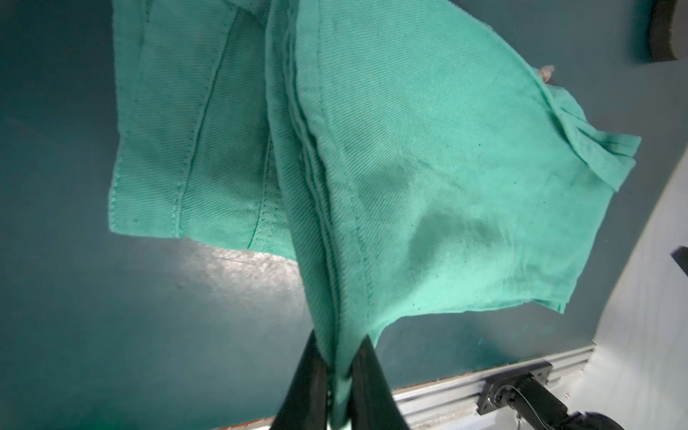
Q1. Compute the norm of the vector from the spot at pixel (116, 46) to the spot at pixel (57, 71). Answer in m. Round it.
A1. about 0.03 m

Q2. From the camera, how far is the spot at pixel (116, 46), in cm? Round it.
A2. about 12 cm

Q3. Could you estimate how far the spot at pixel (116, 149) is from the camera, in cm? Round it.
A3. about 13 cm

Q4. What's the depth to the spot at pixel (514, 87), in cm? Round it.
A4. about 22 cm

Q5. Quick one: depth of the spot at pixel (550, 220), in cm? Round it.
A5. about 28 cm

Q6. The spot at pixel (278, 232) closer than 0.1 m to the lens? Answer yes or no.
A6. no

